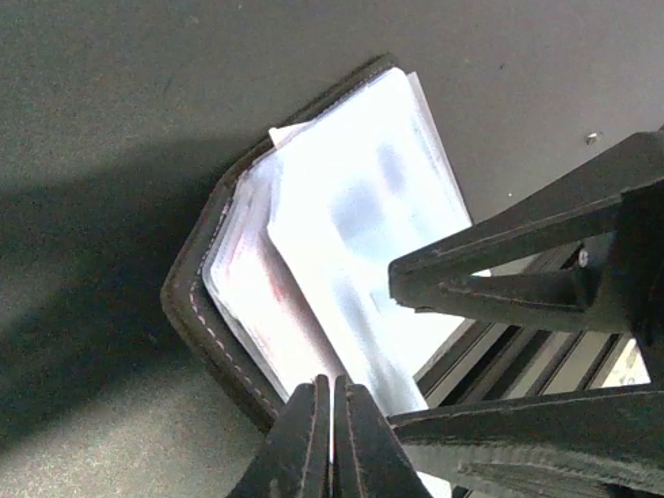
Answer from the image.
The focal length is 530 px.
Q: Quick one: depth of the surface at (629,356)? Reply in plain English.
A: The surface at (629,356) has a depth from the camera of 33.3 centimetres.
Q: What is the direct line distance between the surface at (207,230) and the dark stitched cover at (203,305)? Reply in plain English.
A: The actual distance between the surface at (207,230) and the dark stitched cover at (203,305) is close to 2.2 centimetres.
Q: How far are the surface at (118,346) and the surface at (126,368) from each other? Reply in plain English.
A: Taking depth into account, the surface at (118,346) and the surface at (126,368) are 0.6 centimetres apart.
